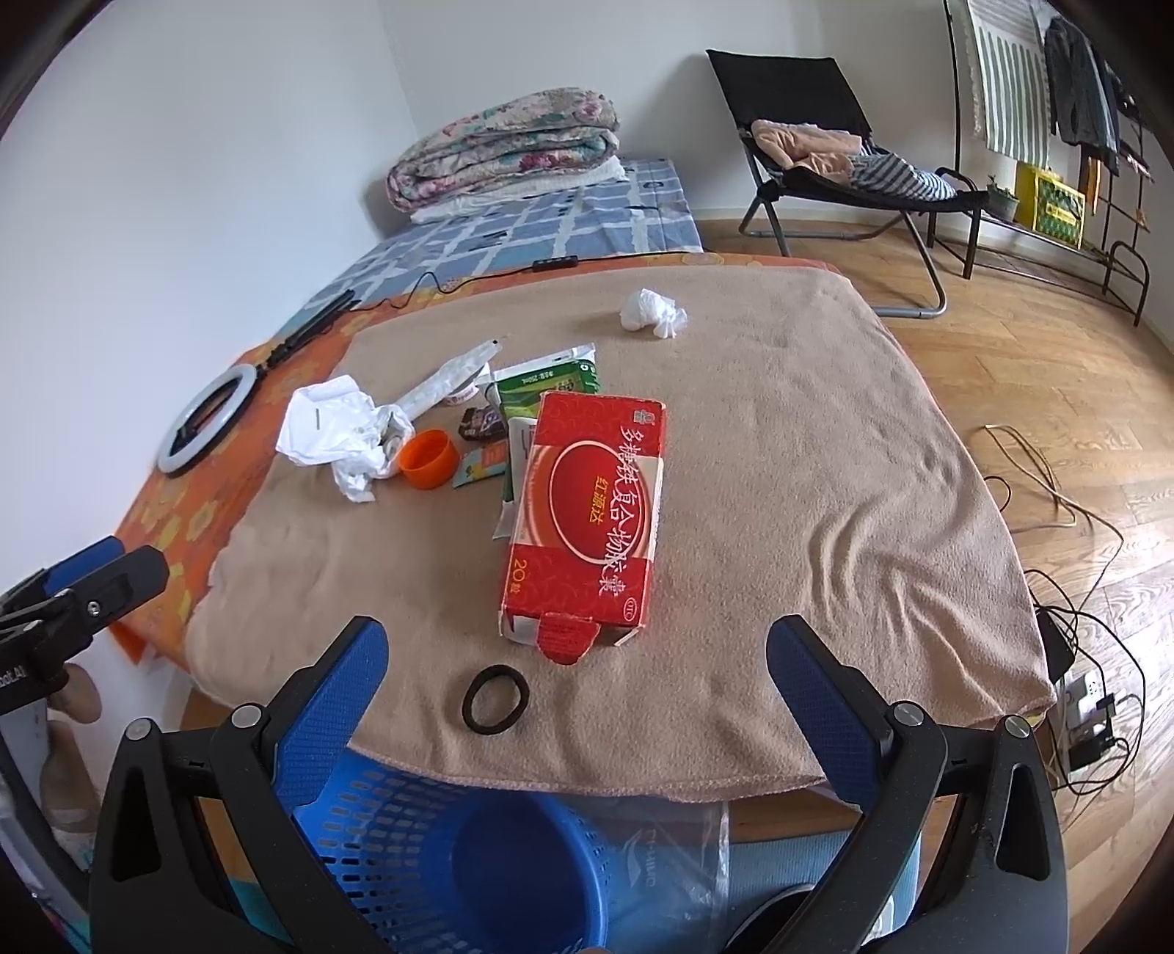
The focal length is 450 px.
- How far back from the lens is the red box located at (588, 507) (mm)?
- 241 mm
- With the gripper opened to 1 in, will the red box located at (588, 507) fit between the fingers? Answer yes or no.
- no
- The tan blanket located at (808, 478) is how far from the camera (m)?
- 0.272 m
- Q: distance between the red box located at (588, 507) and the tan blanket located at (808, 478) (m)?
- 0.152 m
